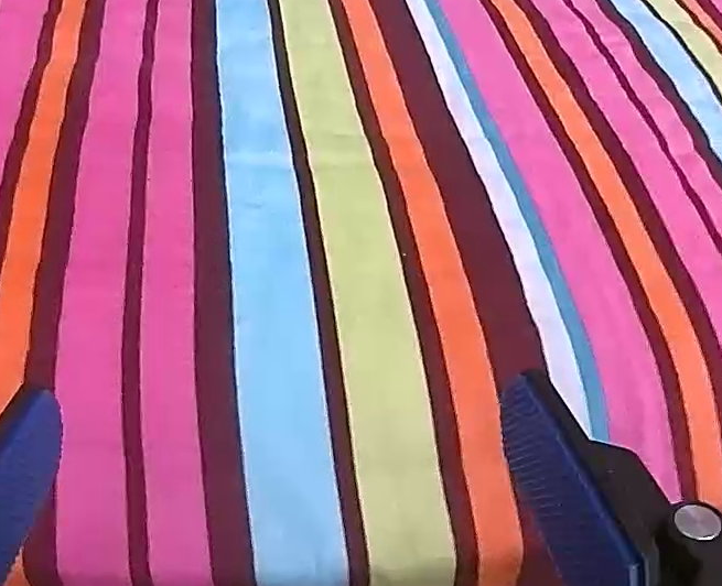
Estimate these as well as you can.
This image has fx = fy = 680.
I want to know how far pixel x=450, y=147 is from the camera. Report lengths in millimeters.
317 mm or so.
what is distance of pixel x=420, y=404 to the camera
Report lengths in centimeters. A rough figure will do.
Somewhere near 24 cm.
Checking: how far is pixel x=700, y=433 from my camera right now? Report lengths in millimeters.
Close to 249 mm.
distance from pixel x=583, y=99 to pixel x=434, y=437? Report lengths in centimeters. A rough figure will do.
Straight line: 22 cm.
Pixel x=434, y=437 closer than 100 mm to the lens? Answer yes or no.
No.
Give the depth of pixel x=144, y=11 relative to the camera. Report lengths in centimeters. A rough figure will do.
I'd estimate 35 cm.
